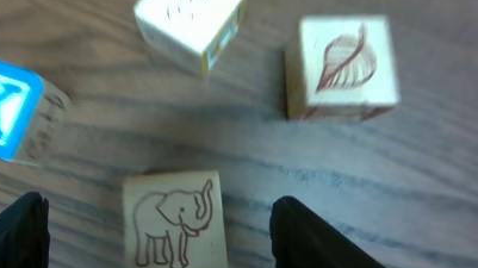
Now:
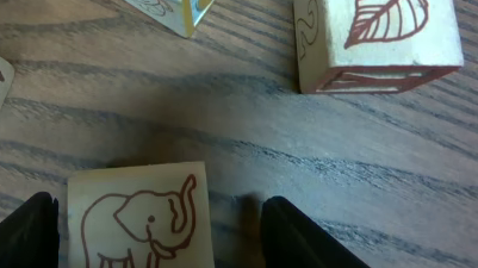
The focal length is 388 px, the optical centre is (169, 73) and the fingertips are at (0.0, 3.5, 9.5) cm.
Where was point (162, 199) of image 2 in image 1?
[189, 196]
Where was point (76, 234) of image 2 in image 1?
[130, 219]
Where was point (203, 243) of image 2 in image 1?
[217, 226]
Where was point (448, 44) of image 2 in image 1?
[388, 90]
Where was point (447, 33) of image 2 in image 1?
[388, 83]
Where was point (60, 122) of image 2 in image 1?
[106, 141]
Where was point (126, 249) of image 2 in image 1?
[165, 230]
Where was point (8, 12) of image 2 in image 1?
[65, 56]
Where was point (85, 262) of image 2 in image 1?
[136, 239]
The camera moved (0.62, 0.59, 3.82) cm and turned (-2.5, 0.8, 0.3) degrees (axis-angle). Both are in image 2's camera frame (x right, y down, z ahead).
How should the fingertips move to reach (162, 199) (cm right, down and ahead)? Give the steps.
In image 1: (189, 196)
Lens distortion: small
With the camera's turn undone = (189, 196) rotated by (2.5, -0.8, -0.3) degrees = (184, 177)
Parallax in x = 184 - 162 = 22 px
Pixels from centre = 184 - 169 = 15 px
Depth = (focal length * move right - pixels from centre * move ahead) / parallax = (388 * 0.62 - 15 * 3.82) / 22 = (240.56 - 57.3) / 22 = 183.26 / 22 = 8.3 cm
Right of the camera = (x - centre x) * depth / focal length = (162 - 169) * 8.3 / 388 = -0.1 cm
Down from the camera = (y - centre y) * depth / focal length = (199 - 73) * 8.3 / 388 = 2.7 cm
Offset = (right, down, depth) - fingertips = (-0.1, 2.7, 8.3) - (0.0, 3.5, 9.5) = (-0.1, -0.8, -1.2) cm
Between the fingers? maybe
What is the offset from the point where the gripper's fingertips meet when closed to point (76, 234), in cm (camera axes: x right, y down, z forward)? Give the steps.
In image 1: (130, 219)
Lens distortion: small
With the camera's turn undone = (130, 219) rotated by (2.5, -0.8, -0.3) degrees = (126, 200)
Parallax in x = 126 - 76 = 50 px
Pixels from centre = 126 - 169 = -43 px
Depth = (focal length * move right - pixels from centre * move ahead) / parallax = (388 * 0.62 - (-43) * 3.82) / 50 = (240.56 - (-164.26)) / 50 = 404.82 / 50 = 8.1 cm
Right of the camera = (x - centre x) * depth / focal length = (76 - 169) * 8.1 / 388 = -1.9 cm
Down from the camera = (y - centre y) * depth / focal length = (234 - 73) * 8.1 / 388 = 3.4 cm
Offset = (right, down, depth) - fingertips = (-1.9, 3.4, 8.1) - (0.0, 3.5, 9.5) = (-1.9, -0.1, -1.4) cm
Between the fingers? yes
